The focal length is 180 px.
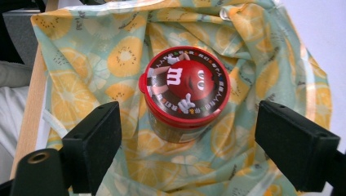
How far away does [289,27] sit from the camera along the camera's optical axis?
196 millimetres

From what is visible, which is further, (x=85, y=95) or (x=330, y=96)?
(x=330, y=96)

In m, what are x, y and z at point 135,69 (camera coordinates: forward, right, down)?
(0.184, -0.039, -0.030)

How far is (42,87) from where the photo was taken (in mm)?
213

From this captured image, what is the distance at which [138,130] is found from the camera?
18.1 centimetres

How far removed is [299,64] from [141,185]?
19.4 centimetres

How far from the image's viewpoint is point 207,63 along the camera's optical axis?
13.5 cm

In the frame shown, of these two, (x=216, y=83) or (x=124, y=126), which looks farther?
(x=124, y=126)

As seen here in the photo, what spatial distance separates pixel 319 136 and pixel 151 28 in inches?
7.81

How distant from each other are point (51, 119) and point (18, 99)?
0.578ft

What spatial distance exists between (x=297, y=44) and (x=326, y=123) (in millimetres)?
86

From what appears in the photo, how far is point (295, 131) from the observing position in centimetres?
7.0

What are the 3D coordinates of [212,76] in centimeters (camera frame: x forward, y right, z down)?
(13.0, 3.0, -1.6)

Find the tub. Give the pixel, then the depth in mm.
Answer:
(184, 92), 123 mm

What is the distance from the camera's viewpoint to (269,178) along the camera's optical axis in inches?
5.16

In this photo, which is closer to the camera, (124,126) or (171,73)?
(171,73)

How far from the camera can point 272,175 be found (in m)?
0.132

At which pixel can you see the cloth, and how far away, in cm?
[101, 61], 19.7 cm

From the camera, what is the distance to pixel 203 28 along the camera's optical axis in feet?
0.695
